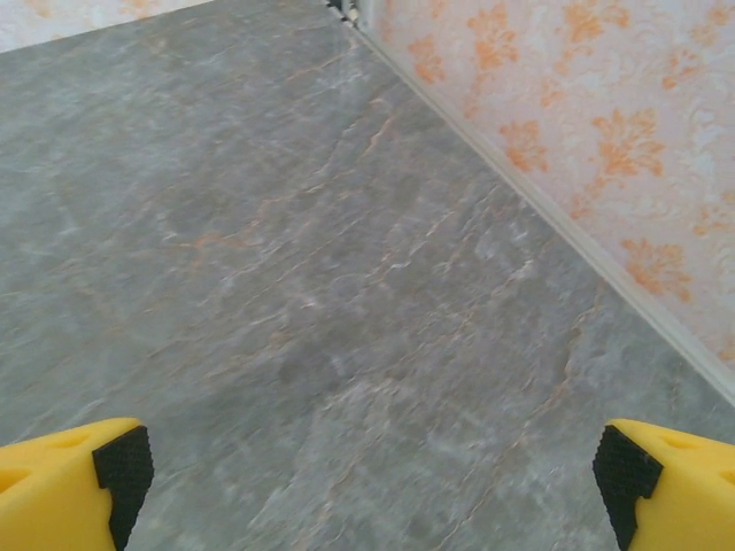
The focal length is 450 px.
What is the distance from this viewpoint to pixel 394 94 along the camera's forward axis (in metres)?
0.37

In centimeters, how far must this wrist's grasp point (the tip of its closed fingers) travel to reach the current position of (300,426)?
14.5

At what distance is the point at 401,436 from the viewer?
22.7cm

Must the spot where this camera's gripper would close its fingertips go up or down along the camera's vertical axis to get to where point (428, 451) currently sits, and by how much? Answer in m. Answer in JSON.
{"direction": "down", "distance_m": 0.055}

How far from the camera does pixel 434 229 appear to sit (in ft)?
0.97

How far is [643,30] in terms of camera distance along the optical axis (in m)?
0.26

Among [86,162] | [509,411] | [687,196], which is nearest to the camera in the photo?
[509,411]

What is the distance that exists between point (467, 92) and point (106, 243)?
1.051ft

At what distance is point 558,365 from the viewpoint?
0.25 metres

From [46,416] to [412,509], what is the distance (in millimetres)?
186

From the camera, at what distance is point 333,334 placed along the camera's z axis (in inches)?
9.99

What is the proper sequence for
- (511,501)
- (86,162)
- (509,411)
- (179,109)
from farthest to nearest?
(179,109) > (86,162) > (509,411) > (511,501)

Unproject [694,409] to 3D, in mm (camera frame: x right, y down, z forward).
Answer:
(176, 75, 243)

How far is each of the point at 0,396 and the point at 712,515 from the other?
0.29m

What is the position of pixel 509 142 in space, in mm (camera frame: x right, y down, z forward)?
(120, -113, 391)

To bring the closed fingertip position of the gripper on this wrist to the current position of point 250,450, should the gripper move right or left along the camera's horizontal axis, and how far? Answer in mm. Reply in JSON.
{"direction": "left", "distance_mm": 60}

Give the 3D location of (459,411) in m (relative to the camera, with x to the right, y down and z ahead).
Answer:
(0.046, 0.073, 0.235)

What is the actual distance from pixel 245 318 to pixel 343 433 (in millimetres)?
85

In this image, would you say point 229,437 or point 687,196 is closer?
point 229,437

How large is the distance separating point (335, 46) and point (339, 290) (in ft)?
0.82

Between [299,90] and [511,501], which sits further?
[299,90]

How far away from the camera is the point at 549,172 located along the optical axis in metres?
0.37

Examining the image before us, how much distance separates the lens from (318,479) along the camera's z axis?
0.21 metres

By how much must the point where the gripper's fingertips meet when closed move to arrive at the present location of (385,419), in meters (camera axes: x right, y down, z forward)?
(0.006, 0.041, 0.137)

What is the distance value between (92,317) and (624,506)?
26.4 centimetres

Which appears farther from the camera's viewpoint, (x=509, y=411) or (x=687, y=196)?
(x=687, y=196)

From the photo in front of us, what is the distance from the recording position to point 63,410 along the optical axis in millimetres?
223
